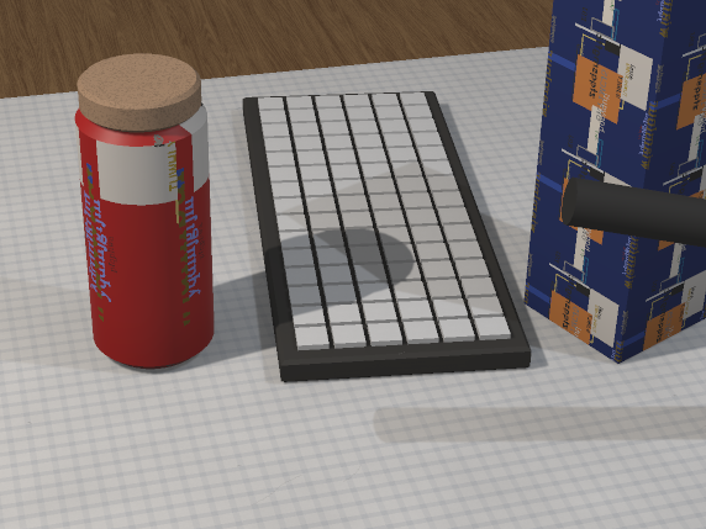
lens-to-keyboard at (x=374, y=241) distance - 88.4 cm
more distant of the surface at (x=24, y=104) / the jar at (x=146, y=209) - the surface at (x=24, y=104)
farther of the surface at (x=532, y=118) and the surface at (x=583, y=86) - the surface at (x=532, y=118)
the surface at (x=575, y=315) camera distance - 83.1 cm
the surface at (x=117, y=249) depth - 76.2 cm
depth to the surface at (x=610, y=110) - 75.9 cm
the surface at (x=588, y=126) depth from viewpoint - 77.5 cm
